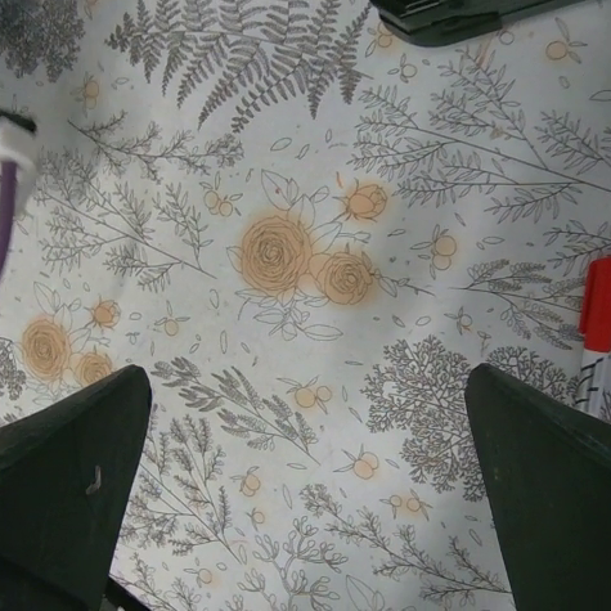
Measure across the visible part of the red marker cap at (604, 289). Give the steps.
Physical span ≈ 4.0 cm
Opposite edges: (593, 350), (610, 257)
Apparent span = √((610 − 593)² + (350 − 257)²) = 95 px
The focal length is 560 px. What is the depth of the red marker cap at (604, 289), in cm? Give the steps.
Distance from the camera = focal length × physical span / apparent span = 560 × 4.0 / 95 = 23.6 cm
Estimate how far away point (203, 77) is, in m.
0.302
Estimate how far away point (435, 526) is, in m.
0.278
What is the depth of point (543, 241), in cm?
25.1
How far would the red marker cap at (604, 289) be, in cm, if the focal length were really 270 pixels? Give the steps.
Distance from the camera = focal length × physical span / apparent span = 270 × 4.0 / 95 = 11.4 cm
